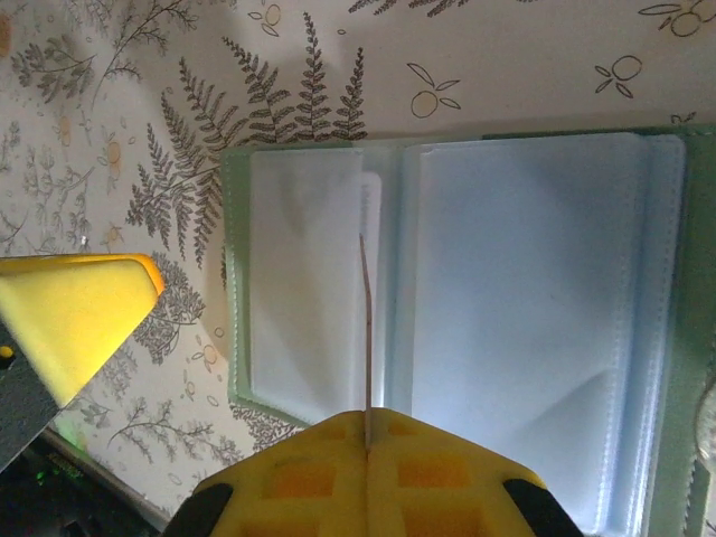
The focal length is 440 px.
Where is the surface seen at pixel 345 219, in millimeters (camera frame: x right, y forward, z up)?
(-5, 137, 15)

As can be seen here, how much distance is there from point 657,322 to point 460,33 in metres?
0.090

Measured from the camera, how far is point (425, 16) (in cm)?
12.7

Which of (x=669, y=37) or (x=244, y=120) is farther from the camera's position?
(x=244, y=120)

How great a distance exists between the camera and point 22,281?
100 millimetres

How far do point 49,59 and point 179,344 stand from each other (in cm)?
19.5

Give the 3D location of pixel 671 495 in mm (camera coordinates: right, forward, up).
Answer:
(70, 97, -51)

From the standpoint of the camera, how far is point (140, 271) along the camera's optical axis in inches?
5.10

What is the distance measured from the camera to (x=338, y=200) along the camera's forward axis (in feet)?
0.453

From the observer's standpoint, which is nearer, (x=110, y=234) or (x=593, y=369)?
(x=593, y=369)

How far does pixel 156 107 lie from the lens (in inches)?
8.06

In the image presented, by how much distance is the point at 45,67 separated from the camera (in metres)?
0.264

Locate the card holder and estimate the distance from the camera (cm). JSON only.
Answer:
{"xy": [503, 312], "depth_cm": 11.0}

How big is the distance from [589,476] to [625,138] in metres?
0.079

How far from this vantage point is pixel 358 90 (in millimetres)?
142

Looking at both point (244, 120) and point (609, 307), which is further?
point (244, 120)

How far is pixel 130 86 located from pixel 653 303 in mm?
237

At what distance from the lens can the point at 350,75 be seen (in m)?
0.143
